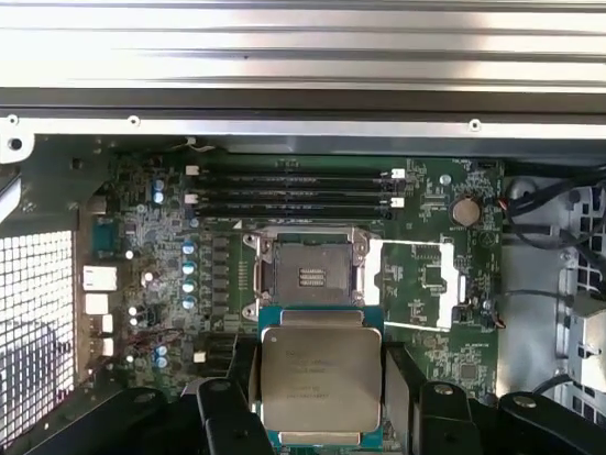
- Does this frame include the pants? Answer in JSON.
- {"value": false}
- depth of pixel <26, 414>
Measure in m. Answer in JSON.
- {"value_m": 0.237}
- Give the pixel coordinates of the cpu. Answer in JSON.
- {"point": [321, 380]}
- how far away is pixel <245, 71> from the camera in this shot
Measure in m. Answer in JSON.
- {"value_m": 0.176}
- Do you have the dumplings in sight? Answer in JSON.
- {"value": false}
